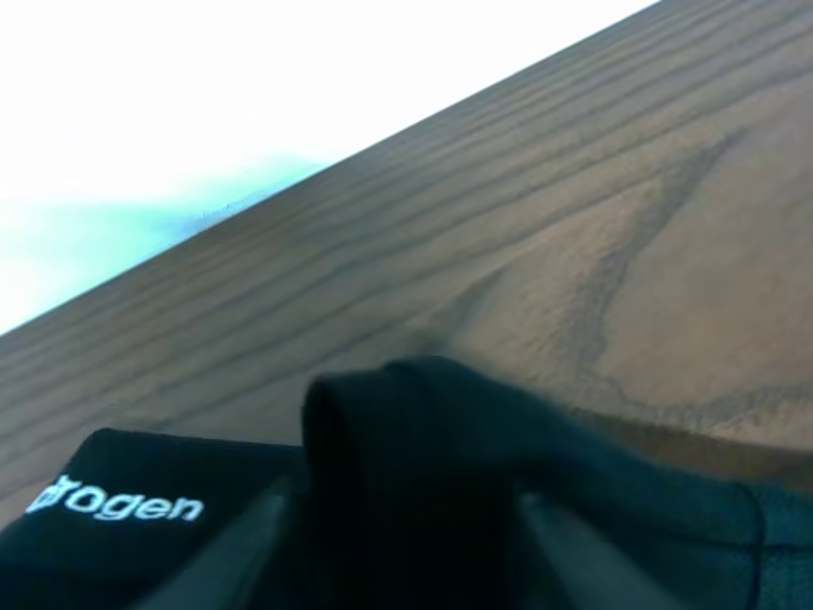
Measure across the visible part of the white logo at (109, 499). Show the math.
Physical size ≈ 3.4 cm
Opposite edges: (41, 493), (203, 508)
Size in the image = sqrt((203 - 41)^2 + (508 - 493)^2) = 163 px
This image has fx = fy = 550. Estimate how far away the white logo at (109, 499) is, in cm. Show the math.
Depth = focal length * physical size / size in the image = 550 * 3.4 / 163 = 11.5 cm
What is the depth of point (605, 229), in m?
0.156
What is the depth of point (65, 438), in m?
0.144
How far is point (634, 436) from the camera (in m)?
0.127
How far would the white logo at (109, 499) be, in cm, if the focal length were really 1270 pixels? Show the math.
Depth = focal length * physical size / size in the image = 1270 * 3.4 / 163 = 26.5 cm
